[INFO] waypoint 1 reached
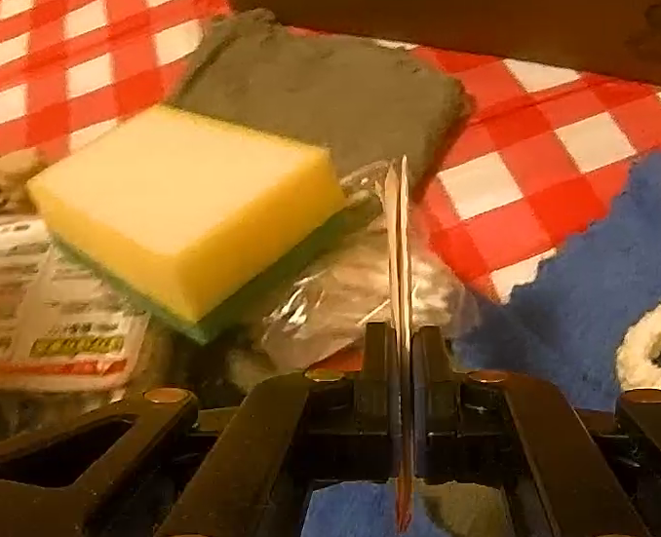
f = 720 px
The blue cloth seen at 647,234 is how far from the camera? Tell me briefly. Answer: Maybe 256 mm.
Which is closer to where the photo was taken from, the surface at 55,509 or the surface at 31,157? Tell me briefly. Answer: The surface at 55,509, by the look of it.
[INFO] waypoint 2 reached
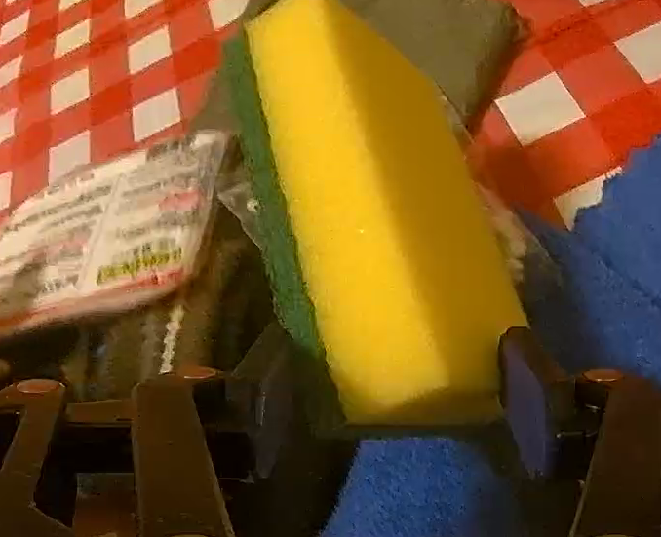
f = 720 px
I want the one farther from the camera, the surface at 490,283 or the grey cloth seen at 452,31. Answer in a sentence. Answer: The grey cloth seen at 452,31 is further.
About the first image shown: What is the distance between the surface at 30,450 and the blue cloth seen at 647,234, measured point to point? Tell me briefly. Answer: Best guess: 237 mm.
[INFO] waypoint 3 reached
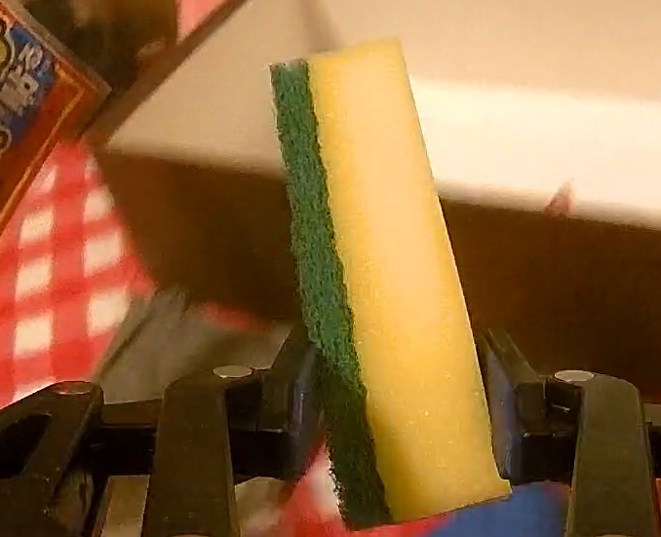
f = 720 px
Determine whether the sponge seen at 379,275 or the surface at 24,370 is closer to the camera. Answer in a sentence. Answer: The sponge seen at 379,275 is nearer the lens.
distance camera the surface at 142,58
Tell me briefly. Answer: Maybe 659 mm.
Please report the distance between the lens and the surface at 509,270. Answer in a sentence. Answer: That's 293 mm.
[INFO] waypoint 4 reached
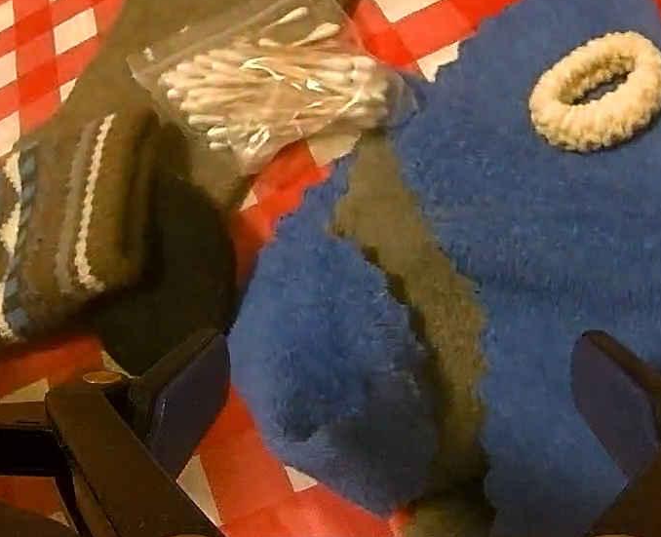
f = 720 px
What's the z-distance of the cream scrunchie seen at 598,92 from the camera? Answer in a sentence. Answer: The cream scrunchie seen at 598,92 sits about 249 mm away.
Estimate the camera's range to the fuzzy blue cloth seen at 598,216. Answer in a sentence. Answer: It's roughly 198 mm from the lens.
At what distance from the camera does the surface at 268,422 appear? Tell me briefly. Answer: 213 mm, roughly.
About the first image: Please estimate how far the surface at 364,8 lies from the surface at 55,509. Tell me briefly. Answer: About 313 mm.
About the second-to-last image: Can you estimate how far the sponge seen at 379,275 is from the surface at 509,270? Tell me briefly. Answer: Somewhere around 172 mm.
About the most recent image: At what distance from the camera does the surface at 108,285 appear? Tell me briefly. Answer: Estimated at 249 mm.
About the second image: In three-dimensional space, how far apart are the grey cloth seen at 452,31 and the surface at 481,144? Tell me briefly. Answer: ~52 mm
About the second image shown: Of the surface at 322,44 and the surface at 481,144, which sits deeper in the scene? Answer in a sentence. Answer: I'd go with the surface at 481,144.
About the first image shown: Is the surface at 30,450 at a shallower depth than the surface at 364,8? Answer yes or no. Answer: yes
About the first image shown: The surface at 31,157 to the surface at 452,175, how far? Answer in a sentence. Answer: My estimate is 193 mm.
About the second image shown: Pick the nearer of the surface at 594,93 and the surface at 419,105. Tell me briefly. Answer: Closer: the surface at 419,105
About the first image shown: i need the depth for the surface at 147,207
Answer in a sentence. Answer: It's about 234 mm away.
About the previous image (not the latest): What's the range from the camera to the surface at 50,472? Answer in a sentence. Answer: The surface at 50,472 sits about 73 mm away.
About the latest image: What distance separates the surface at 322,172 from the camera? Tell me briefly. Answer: Around 280 mm.
